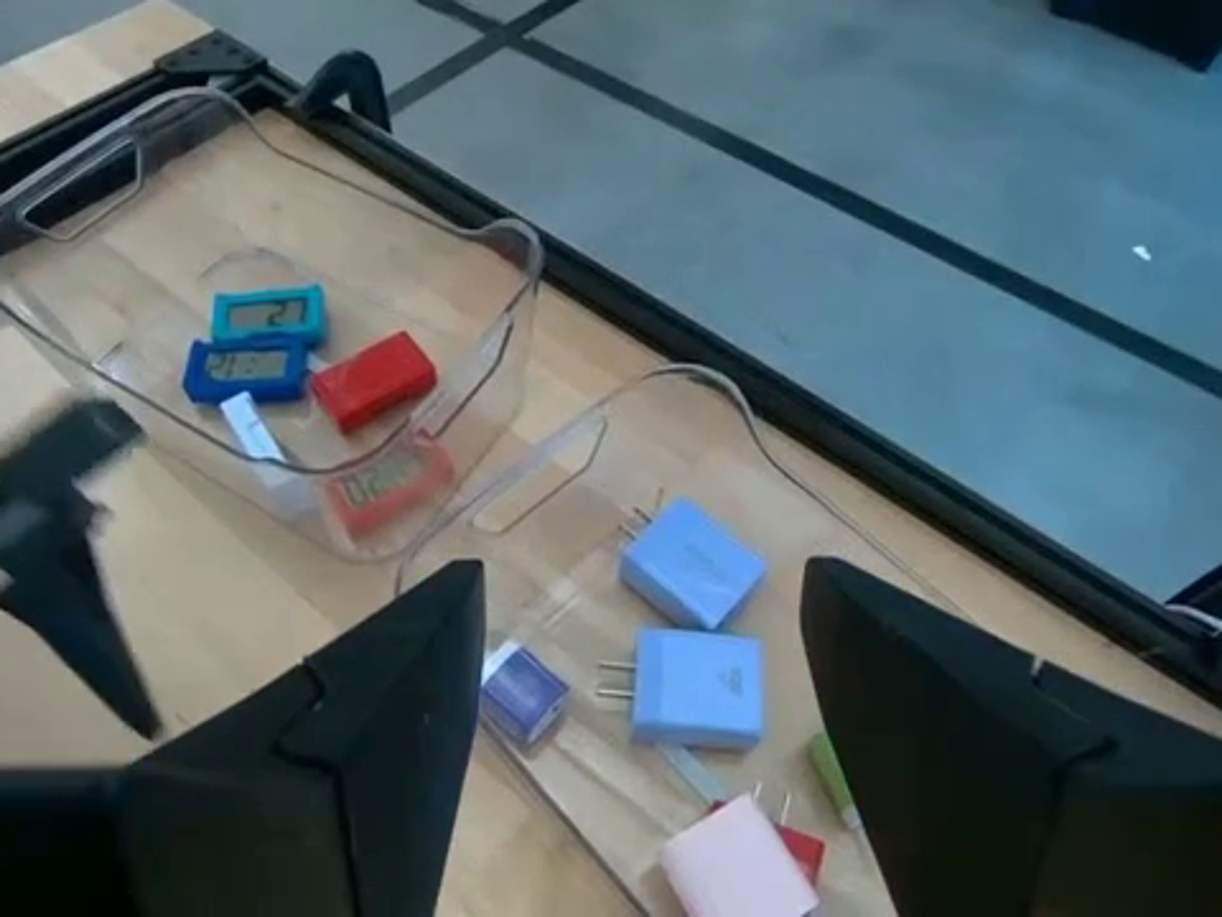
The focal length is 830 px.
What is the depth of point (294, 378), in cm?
46.7
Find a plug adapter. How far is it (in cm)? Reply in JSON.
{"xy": [691, 569], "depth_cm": 39.2}
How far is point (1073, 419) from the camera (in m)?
1.569
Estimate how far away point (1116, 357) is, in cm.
165.9
